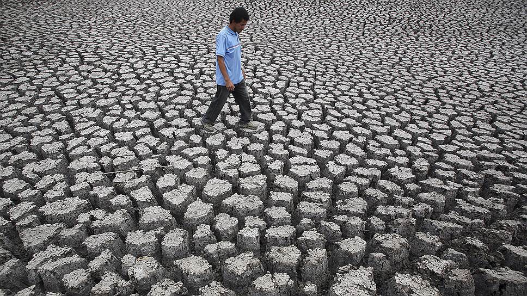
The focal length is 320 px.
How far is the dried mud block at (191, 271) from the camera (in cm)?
175.0
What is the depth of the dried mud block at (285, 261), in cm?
184.5
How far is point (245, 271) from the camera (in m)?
1.771
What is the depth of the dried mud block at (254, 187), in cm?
235.9
